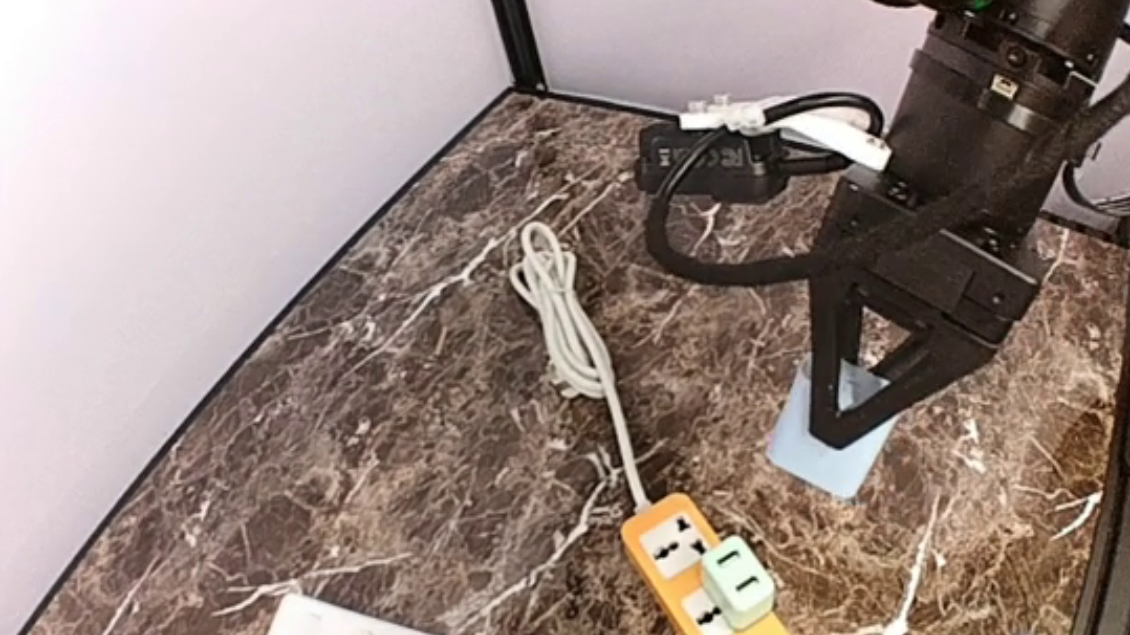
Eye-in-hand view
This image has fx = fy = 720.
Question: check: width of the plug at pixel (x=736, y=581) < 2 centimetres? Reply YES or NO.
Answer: NO

